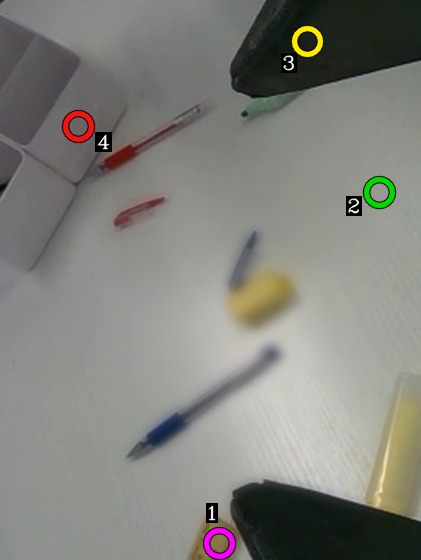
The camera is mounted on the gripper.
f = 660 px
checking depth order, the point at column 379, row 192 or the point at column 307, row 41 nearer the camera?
point at column 307, row 41
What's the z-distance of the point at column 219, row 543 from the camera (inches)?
16.4
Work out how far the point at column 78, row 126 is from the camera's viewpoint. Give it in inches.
22.5
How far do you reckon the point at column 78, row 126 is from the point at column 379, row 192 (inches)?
10.6
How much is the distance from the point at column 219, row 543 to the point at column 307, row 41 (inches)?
14.4
